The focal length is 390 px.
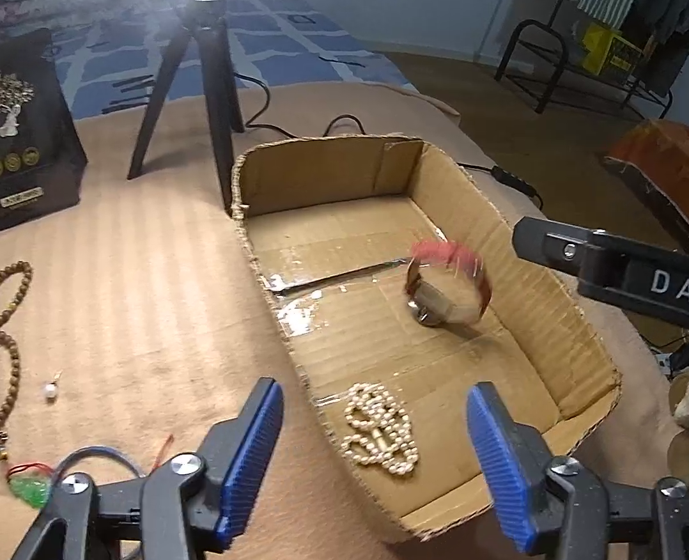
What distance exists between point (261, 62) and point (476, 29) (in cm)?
164.7

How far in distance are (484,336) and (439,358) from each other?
0.139ft

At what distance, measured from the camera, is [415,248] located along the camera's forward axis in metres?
0.25

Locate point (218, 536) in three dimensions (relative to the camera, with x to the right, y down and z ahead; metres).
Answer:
(-0.026, 0.050, 0.063)

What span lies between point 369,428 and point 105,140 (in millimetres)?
387

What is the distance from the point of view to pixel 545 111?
1.53 meters

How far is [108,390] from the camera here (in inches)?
7.98

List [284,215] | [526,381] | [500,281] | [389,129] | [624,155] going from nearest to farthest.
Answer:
[526,381]
[500,281]
[284,215]
[389,129]
[624,155]

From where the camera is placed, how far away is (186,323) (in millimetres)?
243

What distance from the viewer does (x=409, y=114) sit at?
487mm

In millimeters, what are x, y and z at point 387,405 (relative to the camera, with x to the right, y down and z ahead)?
(24, 72, 218)

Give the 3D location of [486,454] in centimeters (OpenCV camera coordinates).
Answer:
(3.8, 4.7, 9.5)

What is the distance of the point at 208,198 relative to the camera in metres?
0.32

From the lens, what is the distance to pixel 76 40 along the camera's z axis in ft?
1.93

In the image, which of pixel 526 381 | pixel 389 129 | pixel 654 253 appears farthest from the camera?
pixel 389 129

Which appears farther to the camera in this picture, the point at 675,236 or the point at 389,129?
the point at 675,236

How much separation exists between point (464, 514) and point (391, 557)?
69mm

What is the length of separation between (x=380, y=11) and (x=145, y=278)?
1710 mm

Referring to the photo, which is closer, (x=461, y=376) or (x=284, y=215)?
(x=461, y=376)

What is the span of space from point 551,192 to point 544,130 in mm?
486

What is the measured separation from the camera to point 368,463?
0.644ft

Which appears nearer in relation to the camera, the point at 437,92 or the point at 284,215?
the point at 284,215

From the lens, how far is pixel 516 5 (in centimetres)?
154.9
